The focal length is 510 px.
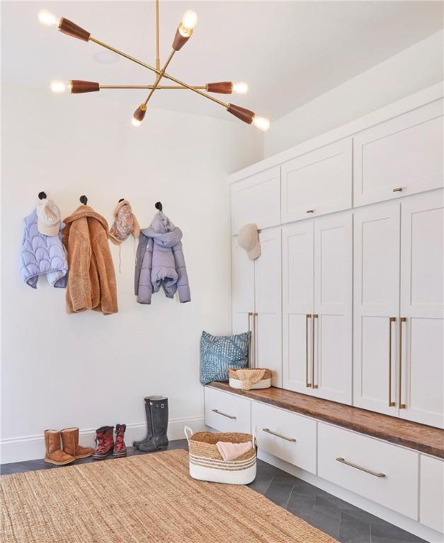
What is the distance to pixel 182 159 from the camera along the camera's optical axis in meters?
4.40

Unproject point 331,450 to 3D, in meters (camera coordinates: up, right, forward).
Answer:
(-1.01, 0.62, 2.90)

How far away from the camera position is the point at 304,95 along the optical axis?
3.96 meters

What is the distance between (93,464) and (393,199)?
2517 millimetres

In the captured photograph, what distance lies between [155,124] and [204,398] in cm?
234

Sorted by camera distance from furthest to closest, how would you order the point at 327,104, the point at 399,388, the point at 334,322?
the point at 327,104, the point at 334,322, the point at 399,388

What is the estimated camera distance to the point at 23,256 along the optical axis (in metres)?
3.57

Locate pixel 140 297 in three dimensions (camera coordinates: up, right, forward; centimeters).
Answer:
(-20, -64, 405)

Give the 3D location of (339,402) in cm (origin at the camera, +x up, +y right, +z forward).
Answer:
(-82, 73, 320)

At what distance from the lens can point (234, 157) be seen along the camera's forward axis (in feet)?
15.1

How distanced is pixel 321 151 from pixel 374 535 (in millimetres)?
2284

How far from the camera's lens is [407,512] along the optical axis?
2.42m

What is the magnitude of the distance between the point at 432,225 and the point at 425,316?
0.47 m

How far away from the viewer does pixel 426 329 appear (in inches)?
104

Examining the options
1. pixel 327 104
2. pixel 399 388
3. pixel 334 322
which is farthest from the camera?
pixel 327 104

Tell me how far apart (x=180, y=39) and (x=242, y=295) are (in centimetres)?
270

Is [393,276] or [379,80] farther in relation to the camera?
[379,80]

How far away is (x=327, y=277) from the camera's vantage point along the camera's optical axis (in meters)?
3.36

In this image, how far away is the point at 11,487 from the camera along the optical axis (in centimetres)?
295

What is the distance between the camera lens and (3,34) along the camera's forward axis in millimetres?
3039

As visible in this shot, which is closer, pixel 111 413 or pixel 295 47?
pixel 295 47

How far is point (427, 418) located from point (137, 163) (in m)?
2.86

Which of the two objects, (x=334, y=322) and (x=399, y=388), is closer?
(x=399, y=388)
